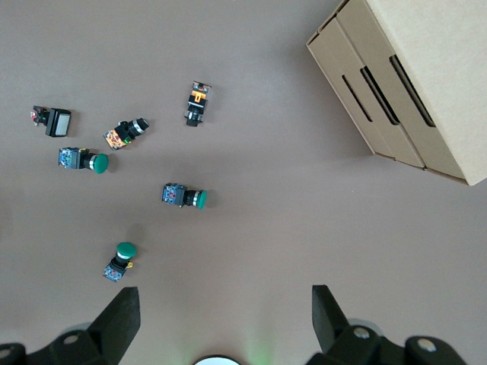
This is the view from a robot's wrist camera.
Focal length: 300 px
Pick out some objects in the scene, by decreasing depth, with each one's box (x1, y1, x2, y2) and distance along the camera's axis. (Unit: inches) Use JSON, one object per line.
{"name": "blue robot with green top", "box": [162, 182, 207, 210], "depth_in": 21.6}
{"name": "beige drawer cabinet", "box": [307, 0, 487, 185], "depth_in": 11.5}

